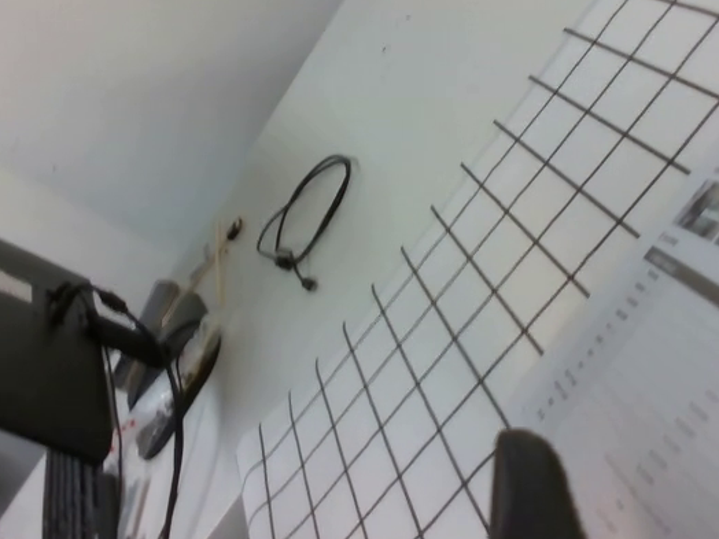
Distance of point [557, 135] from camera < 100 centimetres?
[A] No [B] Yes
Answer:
B
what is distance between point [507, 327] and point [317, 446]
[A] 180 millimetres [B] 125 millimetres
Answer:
A
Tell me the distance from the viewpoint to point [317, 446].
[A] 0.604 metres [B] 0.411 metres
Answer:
A
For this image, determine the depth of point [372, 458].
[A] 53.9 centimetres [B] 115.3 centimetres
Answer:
A
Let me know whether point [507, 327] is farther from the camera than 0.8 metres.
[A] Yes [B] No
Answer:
B
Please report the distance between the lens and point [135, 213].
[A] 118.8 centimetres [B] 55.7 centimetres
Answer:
A
